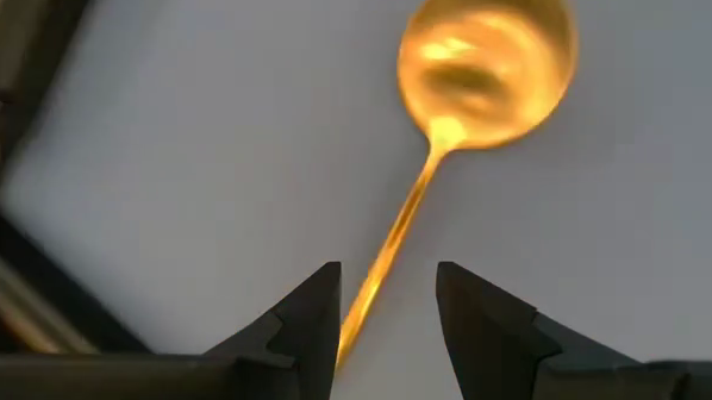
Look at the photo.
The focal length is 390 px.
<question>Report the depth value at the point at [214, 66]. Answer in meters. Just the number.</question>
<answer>0.160</answer>
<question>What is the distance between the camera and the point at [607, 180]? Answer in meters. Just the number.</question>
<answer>0.136</answer>
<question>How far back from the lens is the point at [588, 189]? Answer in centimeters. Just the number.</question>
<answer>13.8</answer>
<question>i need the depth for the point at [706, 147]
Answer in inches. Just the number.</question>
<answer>5.0</answer>
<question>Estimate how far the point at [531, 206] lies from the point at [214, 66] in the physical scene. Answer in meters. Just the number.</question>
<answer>0.138</answer>
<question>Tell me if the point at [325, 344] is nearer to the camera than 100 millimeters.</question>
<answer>Yep</answer>
